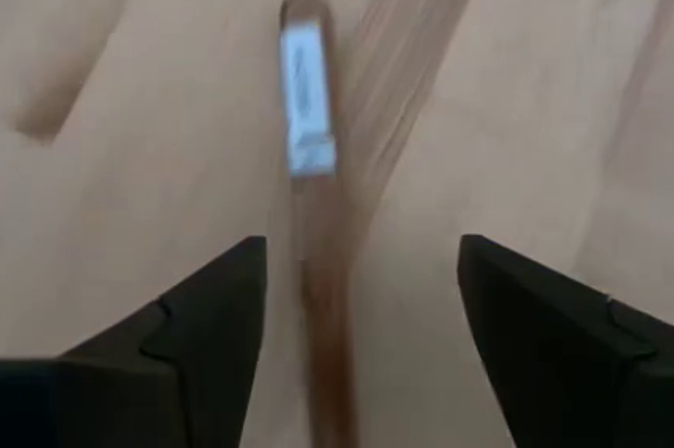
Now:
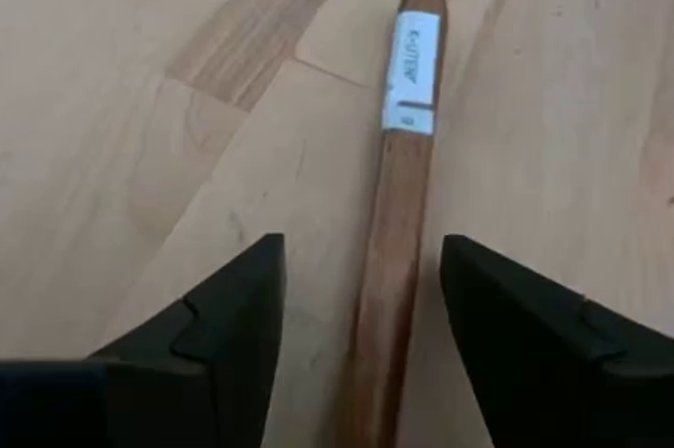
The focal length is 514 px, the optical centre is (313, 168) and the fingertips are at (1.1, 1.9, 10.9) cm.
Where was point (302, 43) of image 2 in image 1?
[439, 76]
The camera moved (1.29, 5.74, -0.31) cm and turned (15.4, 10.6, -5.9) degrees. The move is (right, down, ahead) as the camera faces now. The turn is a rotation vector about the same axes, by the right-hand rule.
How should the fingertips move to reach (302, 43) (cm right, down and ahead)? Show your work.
Match in image 1: (439, 76)
Lens distortion: small
Corrected for the turn = (439, 76) rotated by (-15.4, -10.6, 5.9) degrees = (342, 224)
Disparity in y = 224 − 43 = 181 px
Pixels from centre = 224 − 168 = 56 px
Depth = (focal length × move down − pixels from centre × move ahead) / disparity = (514 × 5.74 − 56 × (-0.31)) / 181 = (2950.36 − (-17.36)) / 181 = 2967.72 / 181 = 16.4 cm
Right of the camera = (x − centre x) × depth / focal length = (302 − 313) × 16.4 / 514 = -0.4 cm
Down from the camera = (y − centre y) × depth / focal length = (43 − 168) × 16.4 / 514 = -4.0 cm
From the fingertips = (right, down, depth) − fingertips = (-0.4, -4.0, 16.4) − (1.1, 1.9, 10.9) = (-1.5, -5.9, 5.5) cm
Is that point where the fingertips would close? no
